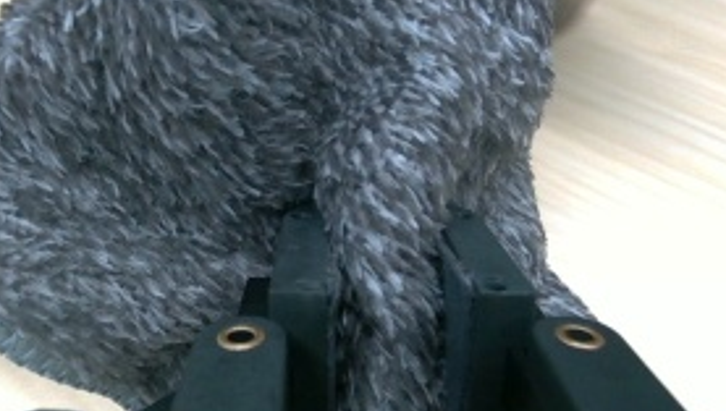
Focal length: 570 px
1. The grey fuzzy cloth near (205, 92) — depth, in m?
0.091 m
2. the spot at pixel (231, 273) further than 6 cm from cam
yes
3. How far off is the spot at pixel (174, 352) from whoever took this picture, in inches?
3.6 in
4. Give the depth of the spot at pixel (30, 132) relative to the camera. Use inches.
3.4 in
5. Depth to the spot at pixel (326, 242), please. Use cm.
8.8 cm
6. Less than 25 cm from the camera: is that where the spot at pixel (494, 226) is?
yes
